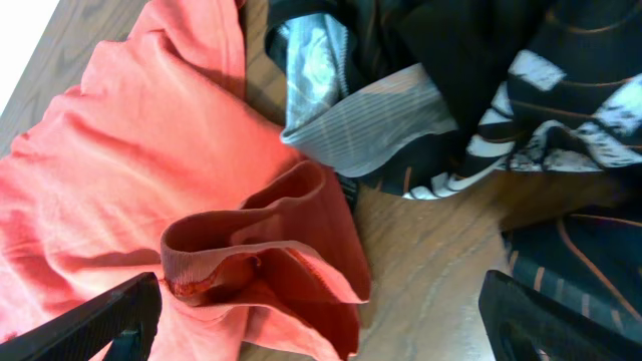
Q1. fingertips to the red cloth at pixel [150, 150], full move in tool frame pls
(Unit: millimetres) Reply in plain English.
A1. The hand-frame displacement from the fingertips to the red cloth at pixel [150, 150] is 148 mm left, 24 mm down and 196 mm forward.

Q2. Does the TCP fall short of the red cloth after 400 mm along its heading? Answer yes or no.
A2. No.

